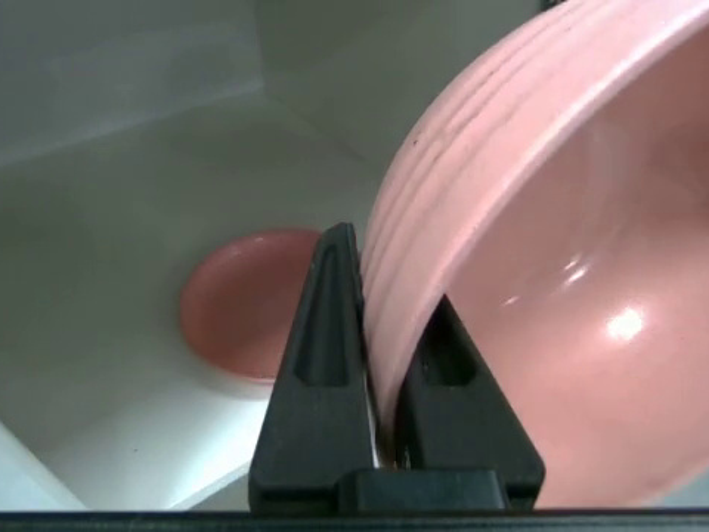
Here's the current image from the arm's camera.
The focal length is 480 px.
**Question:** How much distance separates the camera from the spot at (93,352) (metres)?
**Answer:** 0.348 meters

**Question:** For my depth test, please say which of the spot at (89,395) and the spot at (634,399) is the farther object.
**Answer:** The spot at (89,395)

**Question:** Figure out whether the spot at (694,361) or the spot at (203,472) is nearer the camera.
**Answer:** The spot at (694,361)

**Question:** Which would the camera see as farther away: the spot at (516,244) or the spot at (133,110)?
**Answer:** The spot at (133,110)

